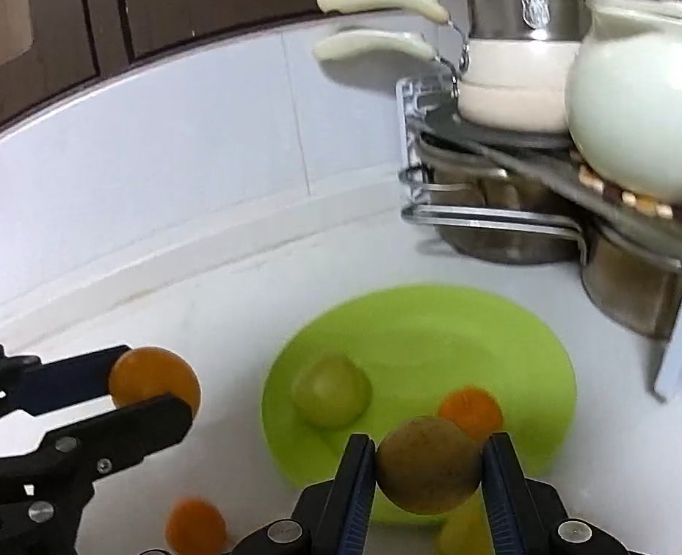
Looking through the camera, point (164, 29) is about 46.2 centimetres away.
Along the camera's viewing axis, point (599, 53) is 22.4 centimetres out.
The estimated depth of point (501, 159) from the camera is 35.5 centimetres.
Of point (118, 517) and point (537, 290), the more remote from the camera is point (537, 290).
